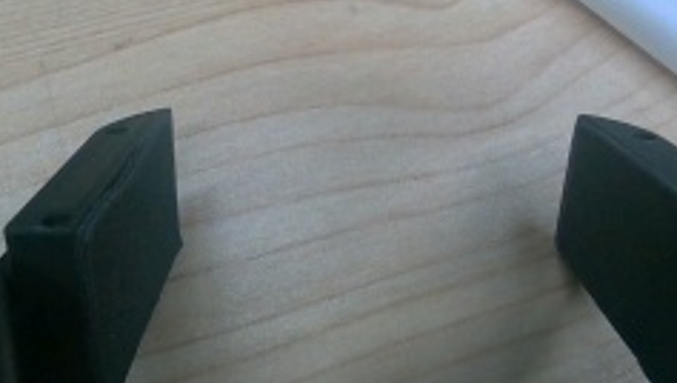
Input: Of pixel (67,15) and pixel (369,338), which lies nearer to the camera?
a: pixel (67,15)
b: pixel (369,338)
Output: b
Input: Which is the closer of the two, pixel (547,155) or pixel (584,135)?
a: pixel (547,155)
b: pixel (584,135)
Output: b
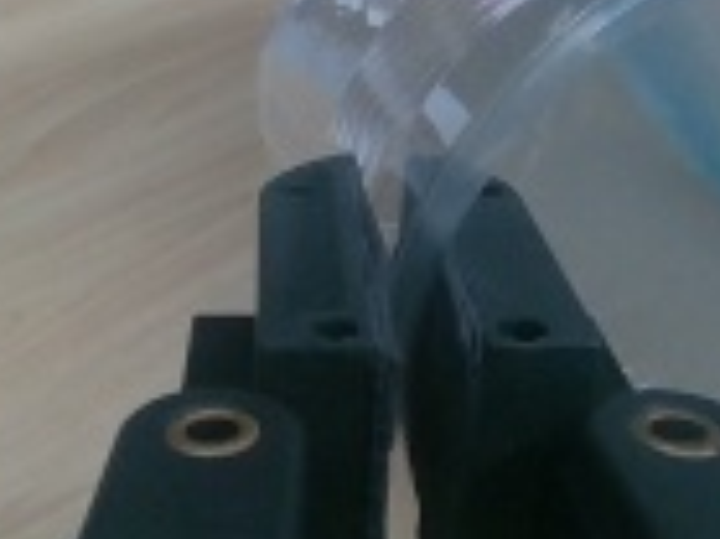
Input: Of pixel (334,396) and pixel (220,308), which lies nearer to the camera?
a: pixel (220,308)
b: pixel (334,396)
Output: b
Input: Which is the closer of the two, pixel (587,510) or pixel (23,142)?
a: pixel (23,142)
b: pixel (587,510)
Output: b
